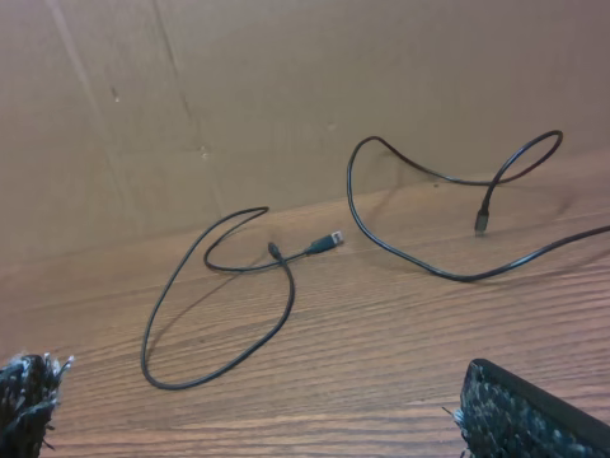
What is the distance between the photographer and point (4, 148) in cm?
59.8

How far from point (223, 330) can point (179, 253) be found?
209 mm

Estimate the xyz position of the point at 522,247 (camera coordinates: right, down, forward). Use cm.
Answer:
(21.5, 1.8, 43.2)

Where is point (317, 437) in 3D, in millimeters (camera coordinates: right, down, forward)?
(8, 144, 287)

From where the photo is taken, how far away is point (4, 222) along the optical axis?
65.2cm

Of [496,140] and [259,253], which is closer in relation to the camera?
[259,253]

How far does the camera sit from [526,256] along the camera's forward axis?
1.373 feet

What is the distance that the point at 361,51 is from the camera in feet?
1.79

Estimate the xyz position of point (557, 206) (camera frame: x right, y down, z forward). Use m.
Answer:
(0.278, -0.025, 0.484)

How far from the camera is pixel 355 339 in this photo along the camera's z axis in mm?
364

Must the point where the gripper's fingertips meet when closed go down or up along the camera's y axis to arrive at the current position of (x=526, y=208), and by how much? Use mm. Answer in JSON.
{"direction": "up", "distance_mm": 58}

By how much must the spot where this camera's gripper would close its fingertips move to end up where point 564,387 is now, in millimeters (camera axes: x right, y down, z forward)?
(179, 69, 193)

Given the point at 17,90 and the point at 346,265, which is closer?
the point at 346,265

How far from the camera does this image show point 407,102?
1.885 feet

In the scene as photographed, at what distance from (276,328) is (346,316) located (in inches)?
2.65

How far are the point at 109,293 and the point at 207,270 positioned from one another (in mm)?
138

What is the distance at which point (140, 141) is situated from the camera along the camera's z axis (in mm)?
597

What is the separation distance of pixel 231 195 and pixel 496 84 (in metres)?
0.39

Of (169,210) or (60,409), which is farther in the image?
(169,210)

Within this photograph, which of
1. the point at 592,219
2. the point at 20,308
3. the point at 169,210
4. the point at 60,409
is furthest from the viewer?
the point at 169,210

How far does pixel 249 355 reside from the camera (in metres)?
0.37

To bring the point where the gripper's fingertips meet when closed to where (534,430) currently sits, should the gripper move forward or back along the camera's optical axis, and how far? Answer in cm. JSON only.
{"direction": "back", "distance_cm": 1.8}

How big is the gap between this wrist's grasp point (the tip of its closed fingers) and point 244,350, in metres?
0.30

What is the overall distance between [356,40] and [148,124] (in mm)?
313

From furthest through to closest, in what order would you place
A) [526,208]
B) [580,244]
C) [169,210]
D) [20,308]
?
[169,210], [20,308], [526,208], [580,244]

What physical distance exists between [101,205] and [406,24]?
0.52 metres

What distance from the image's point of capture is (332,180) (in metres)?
0.62
